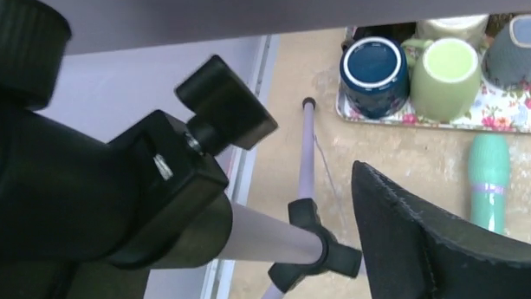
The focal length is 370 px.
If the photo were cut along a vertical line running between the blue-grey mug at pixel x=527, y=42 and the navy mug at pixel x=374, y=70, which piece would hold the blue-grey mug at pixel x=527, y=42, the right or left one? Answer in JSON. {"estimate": "right"}
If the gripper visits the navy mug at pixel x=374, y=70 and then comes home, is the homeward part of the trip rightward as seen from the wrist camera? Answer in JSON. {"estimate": "no"}
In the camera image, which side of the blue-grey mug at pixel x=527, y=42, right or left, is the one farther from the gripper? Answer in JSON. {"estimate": "right"}
